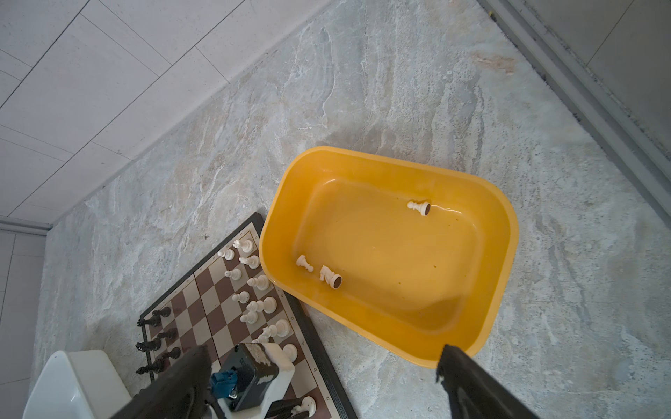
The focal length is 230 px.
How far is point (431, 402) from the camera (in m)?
0.245
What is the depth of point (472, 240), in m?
0.258
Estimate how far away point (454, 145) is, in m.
0.289
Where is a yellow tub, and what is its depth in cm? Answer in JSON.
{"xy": [425, 269], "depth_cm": 27.1}
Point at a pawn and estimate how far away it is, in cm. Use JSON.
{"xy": [241, 297], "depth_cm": 34.3}
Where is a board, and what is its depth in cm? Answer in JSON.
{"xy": [206, 313], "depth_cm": 36.7}
